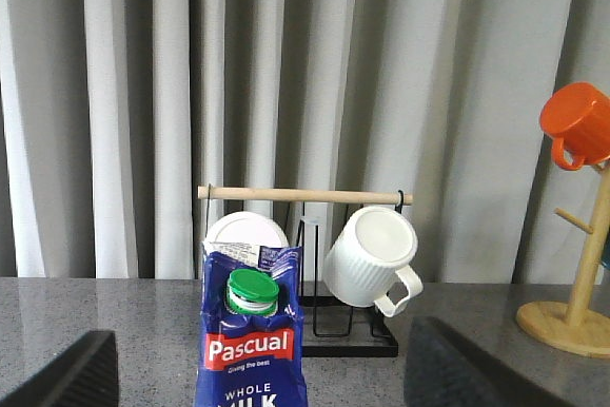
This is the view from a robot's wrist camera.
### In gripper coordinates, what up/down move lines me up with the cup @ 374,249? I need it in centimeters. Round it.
It's 13 centimeters down.

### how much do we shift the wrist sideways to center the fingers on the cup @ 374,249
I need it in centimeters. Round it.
About 11 centimeters to the right.

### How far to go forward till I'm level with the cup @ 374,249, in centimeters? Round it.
Roughly 39 centimeters.

